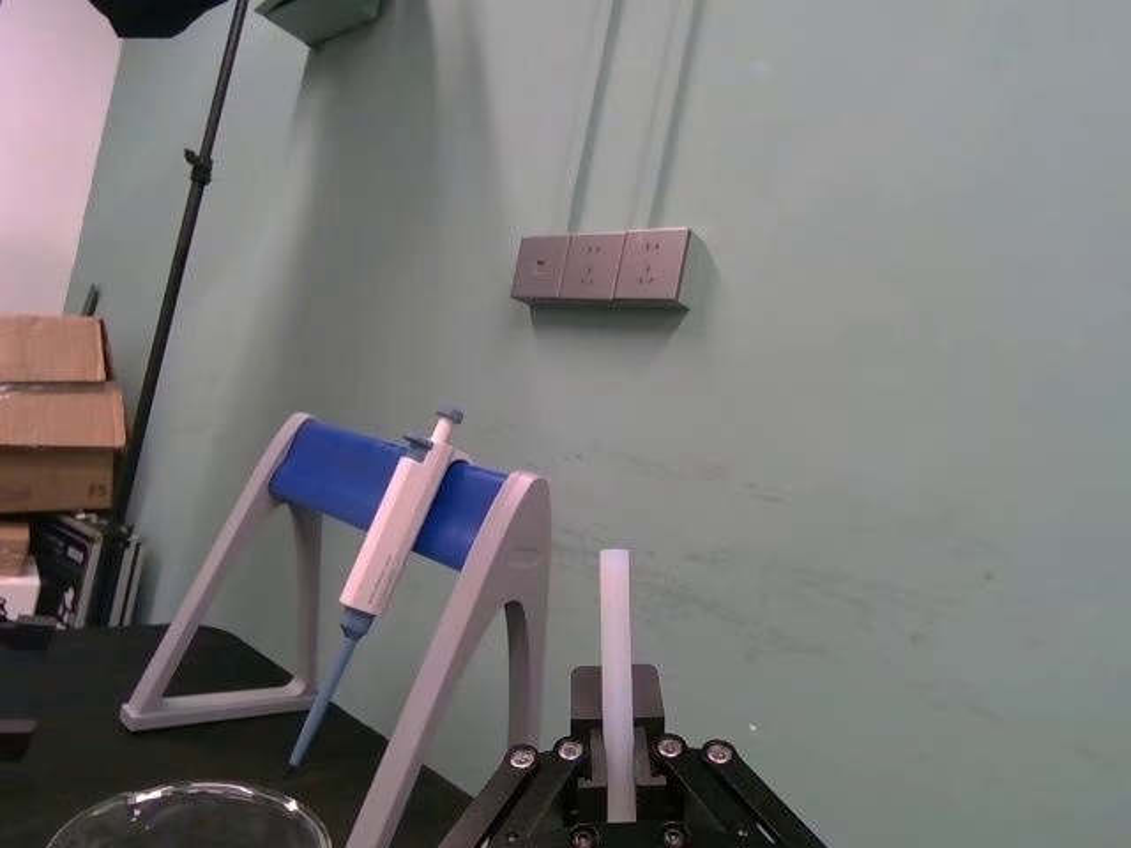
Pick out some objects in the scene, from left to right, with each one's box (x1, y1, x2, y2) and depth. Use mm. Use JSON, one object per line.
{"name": "cardboard box", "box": [0, 314, 127, 512], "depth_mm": 1607}
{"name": "cardboard box", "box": [0, 523, 30, 576], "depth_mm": 1509}
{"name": "cardboard box", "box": [0, 556, 41, 620], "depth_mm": 1471}
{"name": "black light stand", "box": [94, 0, 249, 595], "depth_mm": 1055}
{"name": "blue and gray pipette stand", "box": [120, 415, 550, 848], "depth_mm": 430}
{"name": "white pipette", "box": [288, 410, 463, 774], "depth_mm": 458}
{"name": "wall power socket", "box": [558, 231, 626, 302], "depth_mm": 870}
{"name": "wall power socket", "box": [615, 228, 693, 307], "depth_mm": 812}

